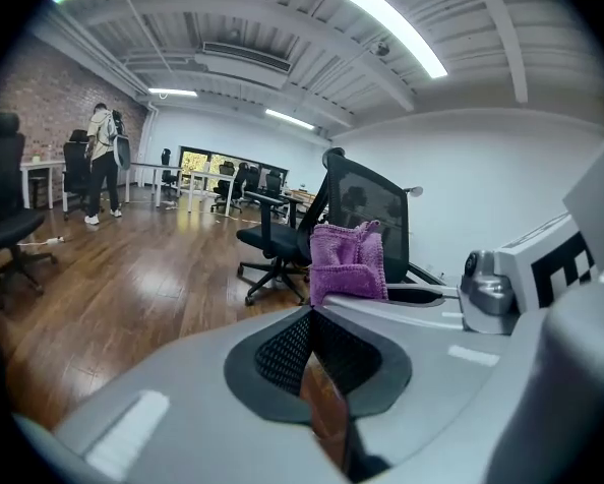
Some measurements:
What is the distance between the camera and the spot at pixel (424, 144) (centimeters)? approx. 167.8 centimeters
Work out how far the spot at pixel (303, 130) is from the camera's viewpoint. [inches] approx. 151.7 inches
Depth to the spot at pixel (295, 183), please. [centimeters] approx. 498.3 centimeters
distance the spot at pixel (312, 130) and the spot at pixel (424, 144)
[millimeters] approx. 3604 millimeters
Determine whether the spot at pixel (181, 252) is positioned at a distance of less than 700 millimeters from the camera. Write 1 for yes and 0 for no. 0
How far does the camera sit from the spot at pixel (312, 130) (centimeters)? approx. 418.3 centimeters
